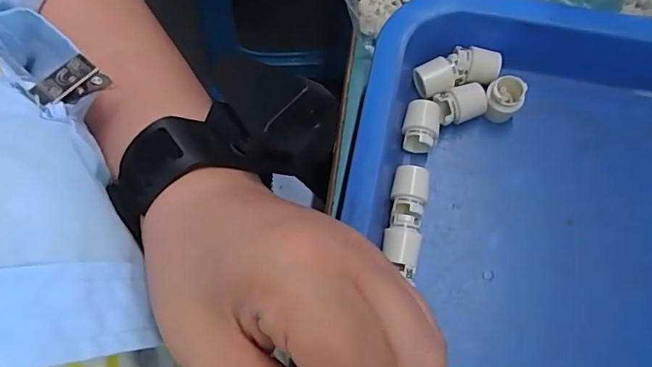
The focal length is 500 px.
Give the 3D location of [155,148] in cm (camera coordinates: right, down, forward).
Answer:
(-6.8, -1.4, 20.0)

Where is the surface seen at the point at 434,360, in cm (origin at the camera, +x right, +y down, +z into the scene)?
(3.0, 4.9, 14.0)

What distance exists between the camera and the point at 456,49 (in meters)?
0.30

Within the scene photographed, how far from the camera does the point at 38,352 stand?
0.14 metres

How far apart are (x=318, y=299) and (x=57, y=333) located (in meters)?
0.08

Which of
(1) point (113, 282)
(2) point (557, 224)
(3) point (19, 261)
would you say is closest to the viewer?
(3) point (19, 261)

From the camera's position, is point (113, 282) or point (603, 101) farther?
point (603, 101)

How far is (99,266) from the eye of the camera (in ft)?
0.54

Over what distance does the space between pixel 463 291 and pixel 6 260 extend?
0.713 feet

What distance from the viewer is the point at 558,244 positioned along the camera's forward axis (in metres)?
0.28

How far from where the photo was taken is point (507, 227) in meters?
0.28

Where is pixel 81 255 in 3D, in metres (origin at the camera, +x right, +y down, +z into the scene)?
(-0.077, 0.023, 0.159)

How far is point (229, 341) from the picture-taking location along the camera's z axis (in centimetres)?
14.8

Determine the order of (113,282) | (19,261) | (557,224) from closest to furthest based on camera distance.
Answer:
(19,261), (113,282), (557,224)

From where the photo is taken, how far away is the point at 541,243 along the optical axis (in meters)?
0.28

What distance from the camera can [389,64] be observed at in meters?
0.29

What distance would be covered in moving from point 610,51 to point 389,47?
0.13 meters

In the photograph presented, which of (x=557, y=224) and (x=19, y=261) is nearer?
(x=19, y=261)

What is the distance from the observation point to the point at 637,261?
28.1 cm

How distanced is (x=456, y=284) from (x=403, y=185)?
63mm

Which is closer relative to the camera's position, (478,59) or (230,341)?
(230,341)

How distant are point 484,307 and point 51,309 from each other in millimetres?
212

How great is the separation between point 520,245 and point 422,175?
6.9 cm
